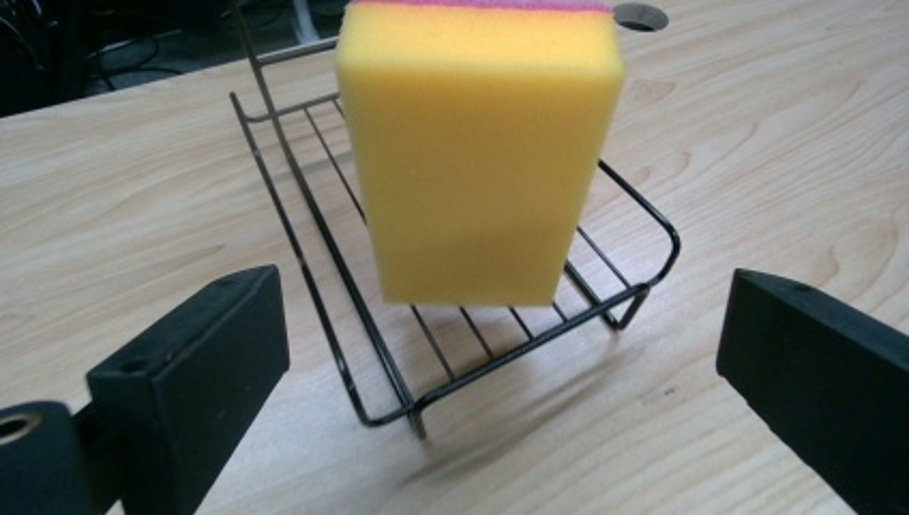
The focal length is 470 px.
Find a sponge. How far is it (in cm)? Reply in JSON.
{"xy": [481, 80], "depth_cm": 10.9}
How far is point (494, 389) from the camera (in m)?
0.209
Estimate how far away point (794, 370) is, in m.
0.076
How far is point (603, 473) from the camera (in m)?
0.190
